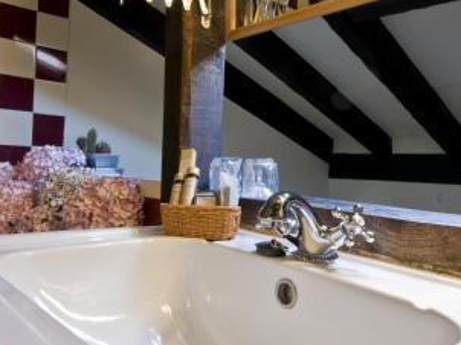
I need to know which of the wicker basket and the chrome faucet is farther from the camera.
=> the wicker basket
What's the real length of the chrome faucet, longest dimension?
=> approximately 0.186 meters
